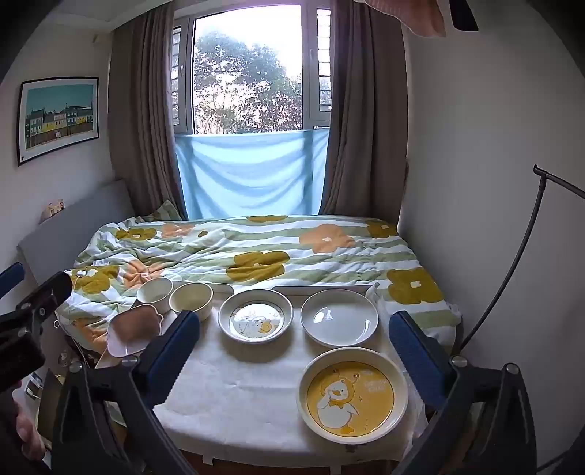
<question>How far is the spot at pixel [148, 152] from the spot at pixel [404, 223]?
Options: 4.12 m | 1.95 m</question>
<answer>1.95 m</answer>
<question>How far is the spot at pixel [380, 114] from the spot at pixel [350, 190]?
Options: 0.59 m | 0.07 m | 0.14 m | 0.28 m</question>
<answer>0.59 m</answer>
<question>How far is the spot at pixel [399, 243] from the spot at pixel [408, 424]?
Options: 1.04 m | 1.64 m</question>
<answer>1.04 m</answer>
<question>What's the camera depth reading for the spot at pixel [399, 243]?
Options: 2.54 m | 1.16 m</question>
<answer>1.16 m</answer>
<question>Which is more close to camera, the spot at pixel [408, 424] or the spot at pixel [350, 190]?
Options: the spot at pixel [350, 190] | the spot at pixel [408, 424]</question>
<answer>the spot at pixel [408, 424]</answer>
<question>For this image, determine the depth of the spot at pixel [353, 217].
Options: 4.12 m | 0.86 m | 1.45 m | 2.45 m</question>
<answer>1.45 m</answer>
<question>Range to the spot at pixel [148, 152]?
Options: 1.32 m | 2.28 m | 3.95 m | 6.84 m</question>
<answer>1.32 m</answer>
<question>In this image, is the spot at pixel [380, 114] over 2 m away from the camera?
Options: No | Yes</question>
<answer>No</answer>
